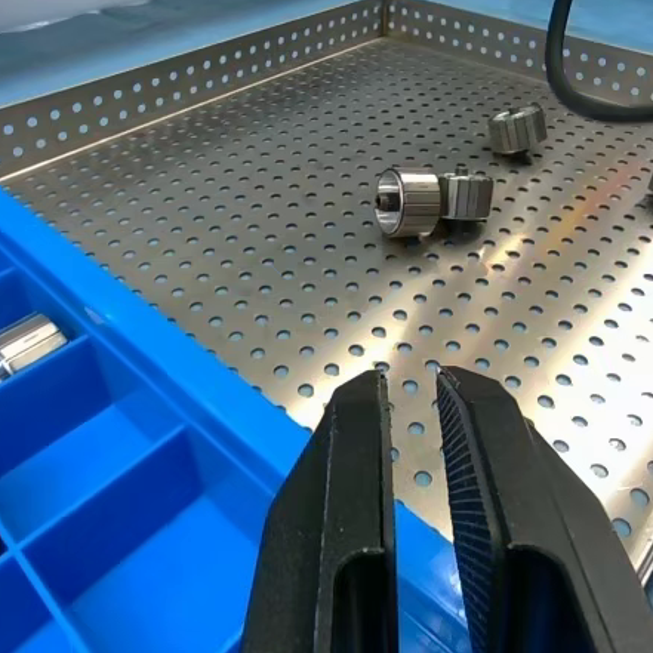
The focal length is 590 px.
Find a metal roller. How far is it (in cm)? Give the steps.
Location: (516, 129)
Opposite edges: (490, 137), (543, 123)
Span in the image = √((543 − 490)² + (137 − 123)²) = 55 px
Real span ≈ 3.2 cm
Depth = focal length × real span ÷ span in the image = 590 × 3.2 ÷ 55 = 34.3 cm
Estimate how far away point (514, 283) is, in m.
0.281
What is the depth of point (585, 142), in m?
0.390
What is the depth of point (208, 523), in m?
0.182
